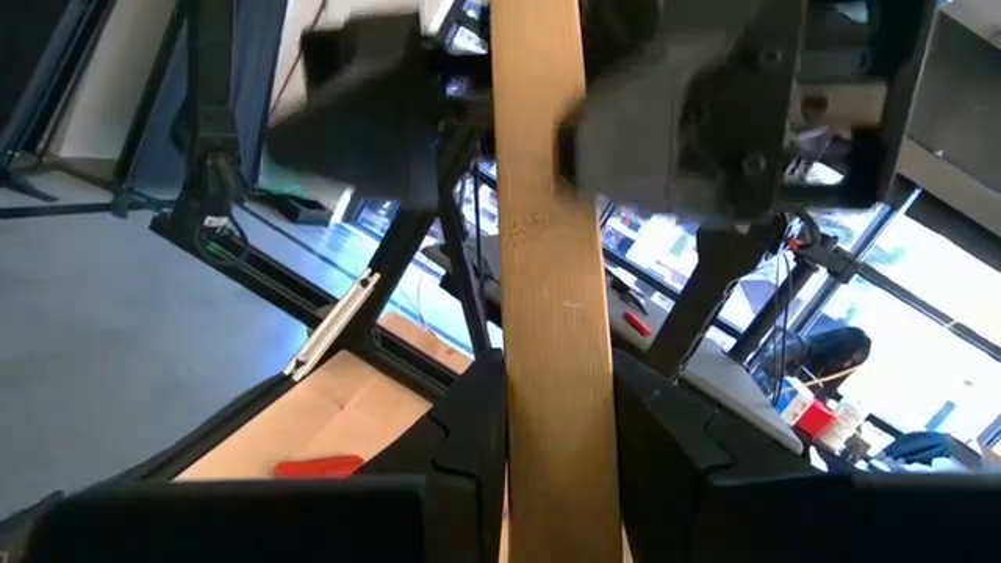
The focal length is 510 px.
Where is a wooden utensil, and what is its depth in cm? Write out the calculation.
Location: (538, 297)
Opposite edges: (500, 283), (603, 280)
Span in pixels = sqrt((603 - 500)^2 + (283 - 280)^2) = 103 px
True span: about 1.9 cm
Depth = focal length * true span / span in pixels = 510 * 1.9 / 103 = 9.4 cm
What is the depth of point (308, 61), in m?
0.175
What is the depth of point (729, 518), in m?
0.054
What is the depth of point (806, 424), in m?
2.160
